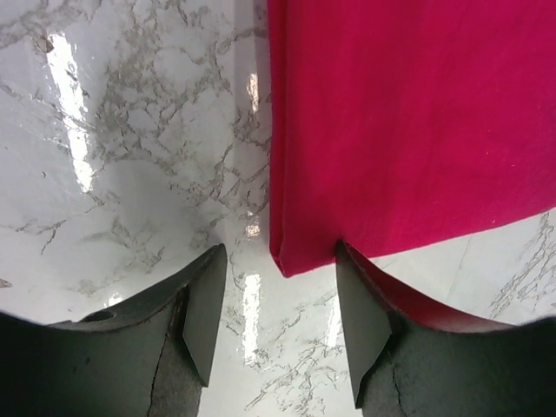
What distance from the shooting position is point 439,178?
161mm

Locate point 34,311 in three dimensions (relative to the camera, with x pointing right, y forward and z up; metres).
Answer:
(-0.101, 0.136, -0.041)

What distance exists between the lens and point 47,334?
4.1 cm

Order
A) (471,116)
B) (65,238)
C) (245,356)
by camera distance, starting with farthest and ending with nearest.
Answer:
(245,356), (471,116), (65,238)

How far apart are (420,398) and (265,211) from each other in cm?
9.9

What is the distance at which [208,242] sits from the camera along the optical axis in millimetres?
148

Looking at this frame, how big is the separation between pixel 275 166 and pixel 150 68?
57 millimetres

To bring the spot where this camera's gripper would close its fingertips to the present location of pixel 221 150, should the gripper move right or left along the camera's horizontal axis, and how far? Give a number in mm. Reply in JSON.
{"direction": "left", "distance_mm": 22}

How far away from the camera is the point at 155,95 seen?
11.4 cm

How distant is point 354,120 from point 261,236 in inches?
2.54

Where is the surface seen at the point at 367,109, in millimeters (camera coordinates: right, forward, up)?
(33, 133, 39)

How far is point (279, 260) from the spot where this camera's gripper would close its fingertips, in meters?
0.011

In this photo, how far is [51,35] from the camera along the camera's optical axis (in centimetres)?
9.8

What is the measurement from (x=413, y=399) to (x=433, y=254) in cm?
15.2

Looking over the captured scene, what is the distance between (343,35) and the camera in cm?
11.6

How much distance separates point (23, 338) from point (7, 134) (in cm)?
9.5

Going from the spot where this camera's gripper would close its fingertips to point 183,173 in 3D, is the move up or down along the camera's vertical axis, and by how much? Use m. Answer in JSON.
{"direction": "up", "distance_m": 0.033}

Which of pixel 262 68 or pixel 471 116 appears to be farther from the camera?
pixel 471 116

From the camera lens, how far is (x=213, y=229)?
0.478ft

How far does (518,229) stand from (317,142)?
0.560 ft

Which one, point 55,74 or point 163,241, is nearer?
point 55,74

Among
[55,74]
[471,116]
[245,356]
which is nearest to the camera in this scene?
[55,74]

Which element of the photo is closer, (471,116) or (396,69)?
(396,69)

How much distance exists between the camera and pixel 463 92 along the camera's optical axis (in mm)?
145

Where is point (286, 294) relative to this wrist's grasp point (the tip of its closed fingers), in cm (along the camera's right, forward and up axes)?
(0.3, 2.9, -2.5)

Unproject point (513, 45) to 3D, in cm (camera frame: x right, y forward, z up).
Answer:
(9.8, 14.2, 7.0)

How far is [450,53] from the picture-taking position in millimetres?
134
